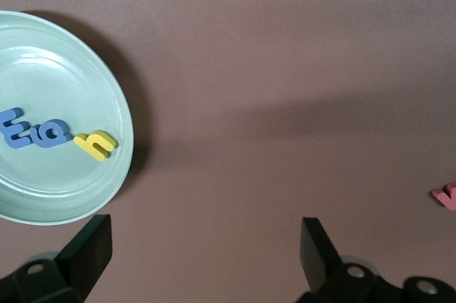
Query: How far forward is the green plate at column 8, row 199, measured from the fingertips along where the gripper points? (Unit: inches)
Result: approx. 5.8 in
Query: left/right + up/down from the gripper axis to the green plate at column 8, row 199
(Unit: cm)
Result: 20.6 cm left, 3.8 cm down
